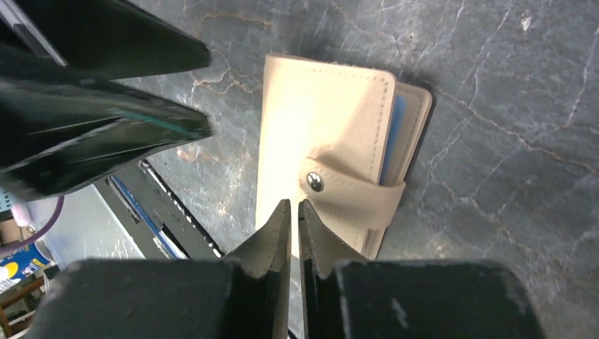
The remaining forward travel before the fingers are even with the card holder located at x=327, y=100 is 1.0 in.
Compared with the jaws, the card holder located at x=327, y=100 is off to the right.
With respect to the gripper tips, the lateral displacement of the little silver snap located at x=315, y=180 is 0.4 in to the right.
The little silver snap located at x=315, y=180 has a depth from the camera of 5.6 in.
